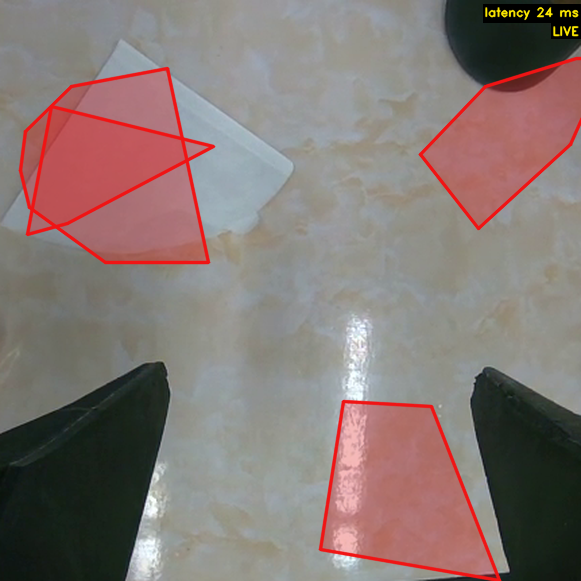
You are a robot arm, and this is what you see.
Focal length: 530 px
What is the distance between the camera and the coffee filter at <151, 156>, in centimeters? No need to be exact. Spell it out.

twenty-nine centimetres

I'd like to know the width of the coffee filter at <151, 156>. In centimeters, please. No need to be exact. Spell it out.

ten centimetres

